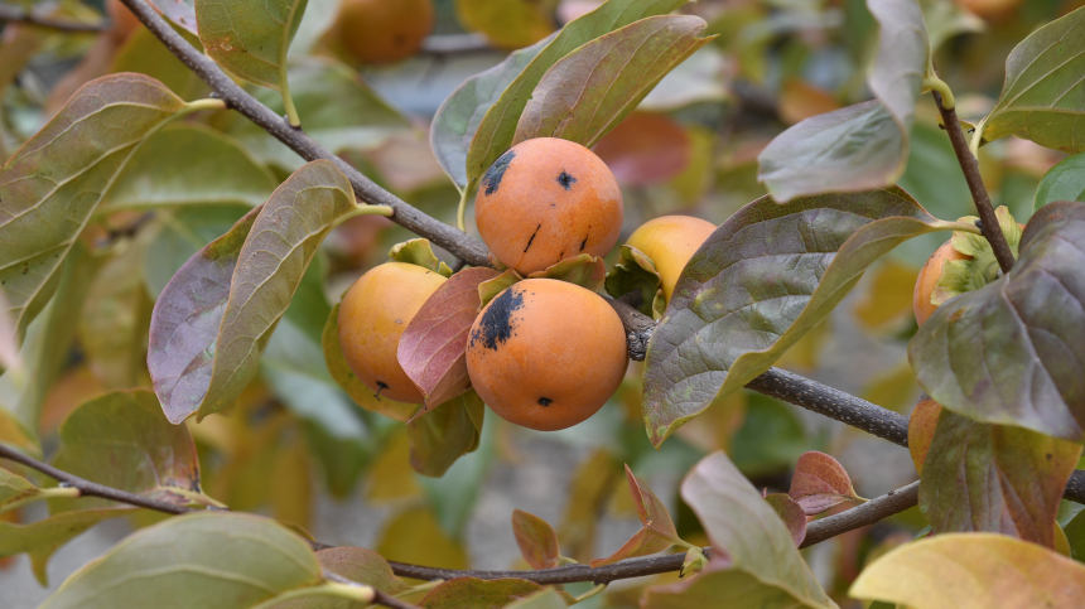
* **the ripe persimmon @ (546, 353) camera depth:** 32.9 centimeters.
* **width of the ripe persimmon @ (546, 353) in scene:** 4.7 centimeters.
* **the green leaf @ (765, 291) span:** 9.7 centimeters.
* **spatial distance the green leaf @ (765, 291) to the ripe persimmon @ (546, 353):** 6.7 centimeters.
